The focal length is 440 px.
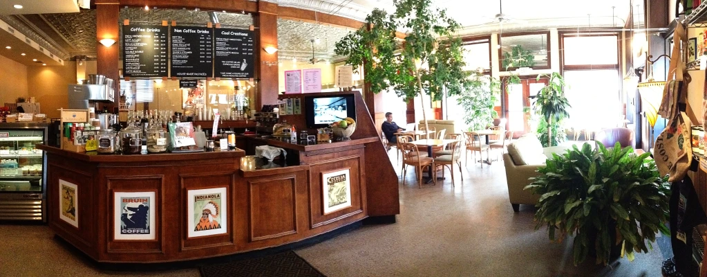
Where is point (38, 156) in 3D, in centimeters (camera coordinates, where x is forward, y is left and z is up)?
(543, 390, -22)

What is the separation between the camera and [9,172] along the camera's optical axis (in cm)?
543

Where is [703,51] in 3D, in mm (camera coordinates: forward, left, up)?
(2549, -2034, 504)

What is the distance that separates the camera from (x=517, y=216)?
508cm

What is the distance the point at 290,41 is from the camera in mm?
12039

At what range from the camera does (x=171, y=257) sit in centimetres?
365

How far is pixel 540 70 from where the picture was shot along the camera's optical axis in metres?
13.1

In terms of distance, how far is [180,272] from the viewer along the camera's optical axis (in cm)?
360

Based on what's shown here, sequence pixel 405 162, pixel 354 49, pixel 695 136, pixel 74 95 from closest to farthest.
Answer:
pixel 695 136 < pixel 74 95 < pixel 405 162 < pixel 354 49

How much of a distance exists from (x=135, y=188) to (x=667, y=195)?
4.10m

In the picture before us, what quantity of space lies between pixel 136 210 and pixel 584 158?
365cm

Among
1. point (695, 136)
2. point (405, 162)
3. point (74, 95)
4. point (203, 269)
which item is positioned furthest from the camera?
point (405, 162)

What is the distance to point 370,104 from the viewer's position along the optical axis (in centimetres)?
1040

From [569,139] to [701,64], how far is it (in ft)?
39.5

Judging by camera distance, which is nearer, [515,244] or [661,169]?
[661,169]

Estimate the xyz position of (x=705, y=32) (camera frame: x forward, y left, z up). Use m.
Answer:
(2.54, -2.04, 0.61)

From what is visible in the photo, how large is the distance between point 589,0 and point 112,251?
1114 cm

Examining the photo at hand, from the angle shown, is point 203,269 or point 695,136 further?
point 203,269

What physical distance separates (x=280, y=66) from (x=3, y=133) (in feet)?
34.5

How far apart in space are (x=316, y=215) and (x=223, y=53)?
4.43 meters

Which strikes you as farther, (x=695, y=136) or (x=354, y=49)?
(x=354, y=49)

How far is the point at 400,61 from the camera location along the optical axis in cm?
893

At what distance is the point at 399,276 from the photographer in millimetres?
3391
